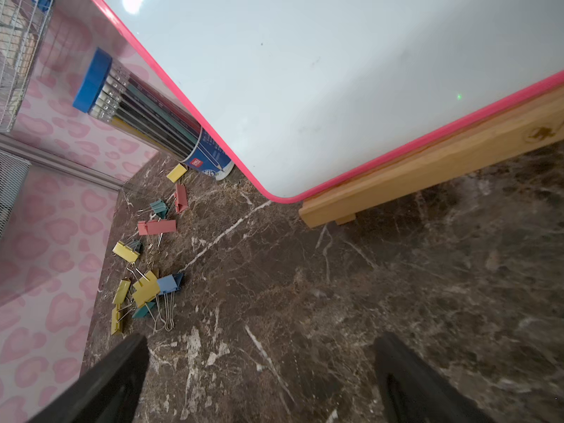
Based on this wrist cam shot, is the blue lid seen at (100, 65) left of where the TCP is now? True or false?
true
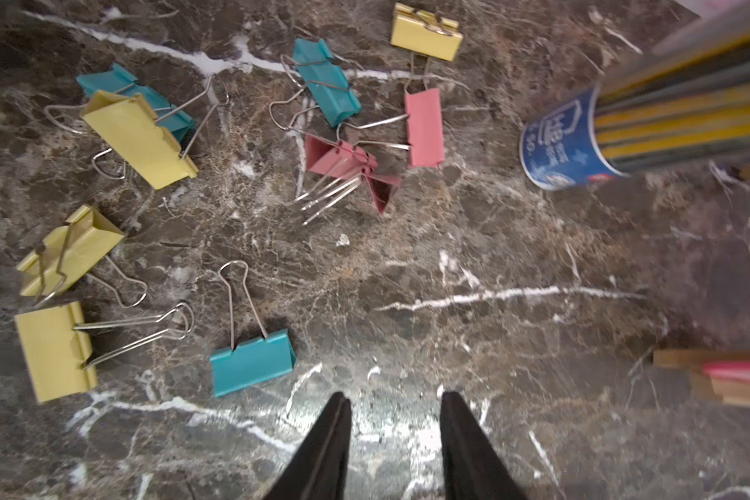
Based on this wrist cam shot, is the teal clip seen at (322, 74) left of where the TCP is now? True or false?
true
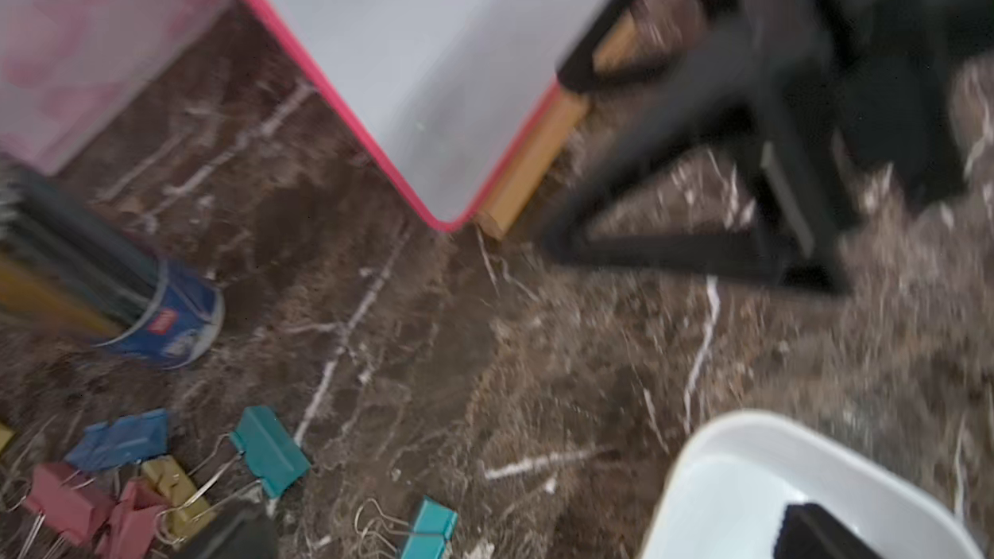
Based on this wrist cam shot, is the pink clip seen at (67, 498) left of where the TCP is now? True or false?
true
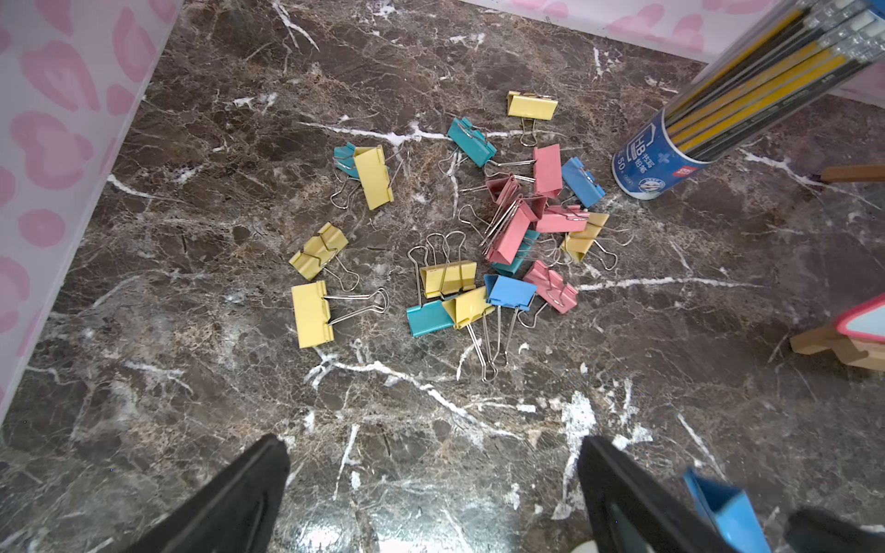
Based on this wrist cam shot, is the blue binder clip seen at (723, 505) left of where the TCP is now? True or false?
false
